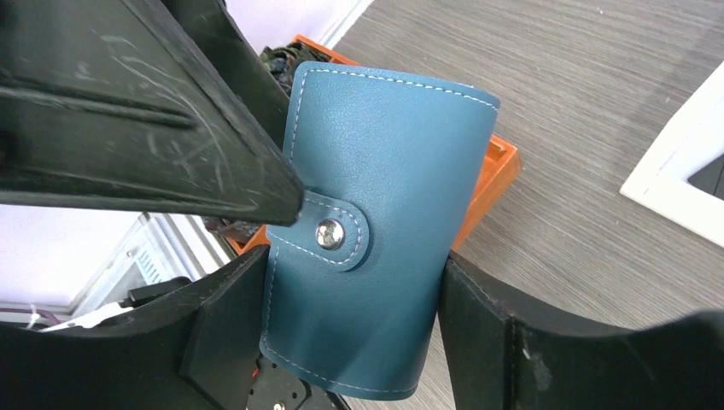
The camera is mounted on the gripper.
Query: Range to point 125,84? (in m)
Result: around 0.085 m
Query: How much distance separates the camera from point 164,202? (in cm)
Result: around 9.3 cm
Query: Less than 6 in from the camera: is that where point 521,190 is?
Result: no
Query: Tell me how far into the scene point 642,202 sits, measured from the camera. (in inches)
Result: around 11.3 in
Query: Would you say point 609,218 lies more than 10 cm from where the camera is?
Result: yes
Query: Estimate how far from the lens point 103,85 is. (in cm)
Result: around 8.4 cm
